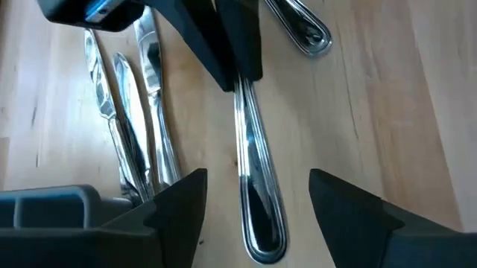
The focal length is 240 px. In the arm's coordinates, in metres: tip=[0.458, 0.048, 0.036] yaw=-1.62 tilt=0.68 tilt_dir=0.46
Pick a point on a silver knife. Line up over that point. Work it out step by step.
Silver knife: at (128, 167)
Going straight down, the gripper lands at: (282, 182)
Gap right in the picture ≈ -0.115 m
Gap up in the picture ≈ 0.012 m
Picture right, in the arm's axes = (cos(yaw), sin(yaw)) = (cos(-1.62), sin(-1.62)) = (-0.049, -0.999)
Picture up, in the arm's axes = (-sin(yaw), cos(yaw)) = (0.999, -0.049)
Move = gap right × picture right + gap up × picture up = -0.115 × (-0.049, -0.999) + 0.012 × (0.999, -0.049) = (0.018, 0.114) m
New position = tip + move = (0.458, 0.048) + (0.018, 0.114) = (0.476, 0.162) m
Distance to move = √(0.018² + 0.114²) = 0.115 m
Lined up before moving (within 0.02 m)? 0.115 ≥ 0.02, so no
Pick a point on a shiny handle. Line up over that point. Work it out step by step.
Shiny handle: at (308, 32)
Going straight down, the gripper lands at: (282, 182)
Gap right in the picture ≈ 0.022 m
Gap up in the picture ≈ 0.094 m
Picture right, in the arm's axes = (cos(yaw), sin(yaw)) = (cos(-1.62), sin(-1.62)) = (-0.049, -0.999)
Picture up, in the arm's axes = (-sin(yaw), cos(yaw)) = (0.999, -0.049)
Move = gap right × picture right + gap up × picture up = 0.022 × (-0.049, -0.999) + 0.094 × (0.999, -0.049) = (0.093, -0.027) m
New position = tip + move = (0.458, 0.048) + (0.093, -0.027) = (0.551, 0.021) m
Distance to move = √(0.093² + (-0.027)²) = 0.097 m
Lined up before moving (within 0.02 m)? 0.097 ≥ 0.02, so no
